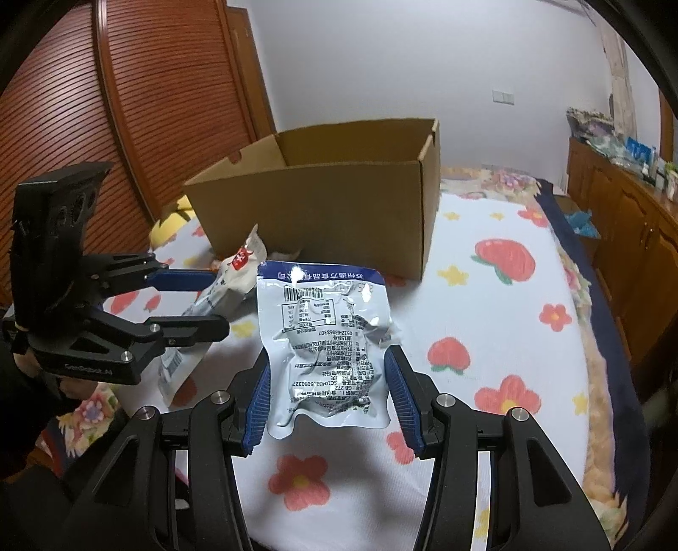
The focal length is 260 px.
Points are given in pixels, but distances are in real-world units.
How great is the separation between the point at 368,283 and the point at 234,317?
0.185 metres

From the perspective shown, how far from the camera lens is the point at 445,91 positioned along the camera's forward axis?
140.0cm

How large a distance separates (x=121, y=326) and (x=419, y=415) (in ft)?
0.498

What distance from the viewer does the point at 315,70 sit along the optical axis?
63.44 inches

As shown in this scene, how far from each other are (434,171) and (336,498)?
31.5cm

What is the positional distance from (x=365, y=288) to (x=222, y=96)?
1336mm

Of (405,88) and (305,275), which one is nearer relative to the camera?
(305,275)

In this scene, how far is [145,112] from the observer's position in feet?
2.095

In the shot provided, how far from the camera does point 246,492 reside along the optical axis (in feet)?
0.429

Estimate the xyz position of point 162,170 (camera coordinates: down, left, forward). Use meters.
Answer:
(-0.432, 0.664, 0.795)

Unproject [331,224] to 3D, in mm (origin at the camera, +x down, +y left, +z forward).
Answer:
(-54, 1, 246)

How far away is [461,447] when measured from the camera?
0.053 meters

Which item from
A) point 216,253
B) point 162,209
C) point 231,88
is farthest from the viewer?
point 231,88

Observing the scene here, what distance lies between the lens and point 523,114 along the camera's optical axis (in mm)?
1232

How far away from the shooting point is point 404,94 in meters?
1.543

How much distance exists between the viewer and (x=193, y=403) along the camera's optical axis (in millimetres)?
192

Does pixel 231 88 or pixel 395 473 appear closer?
pixel 395 473

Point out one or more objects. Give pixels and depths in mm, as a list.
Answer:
- silver packet (329, 339): 108 mm
